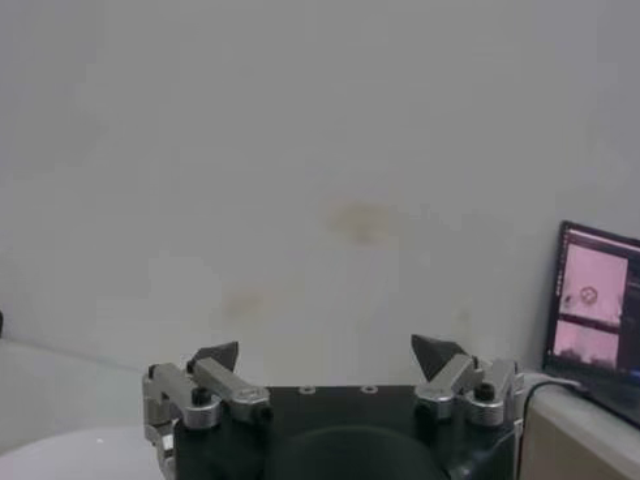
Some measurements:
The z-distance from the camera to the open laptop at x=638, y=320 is 0.725 metres.
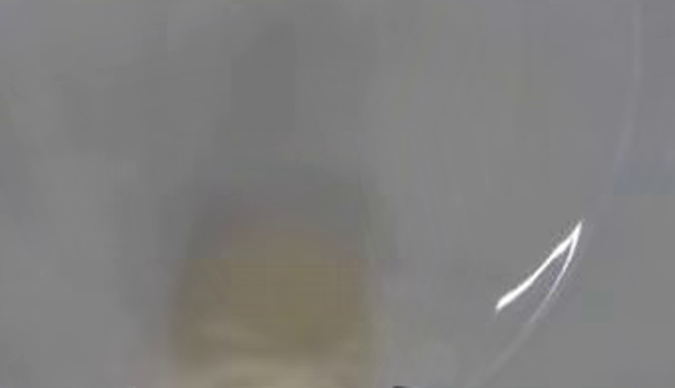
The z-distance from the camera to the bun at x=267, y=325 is 0.269 metres.
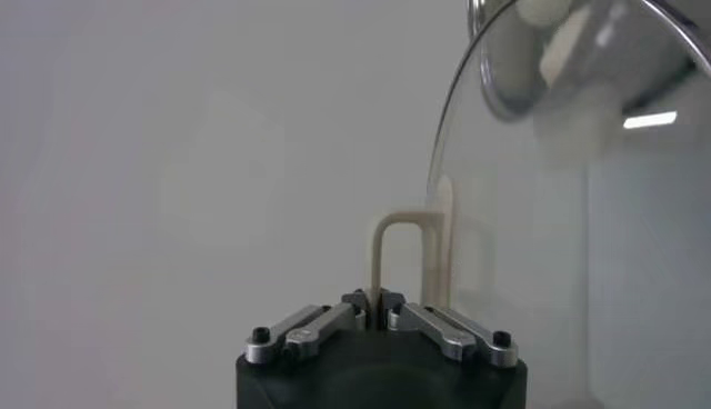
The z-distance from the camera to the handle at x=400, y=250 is 0.596 metres.
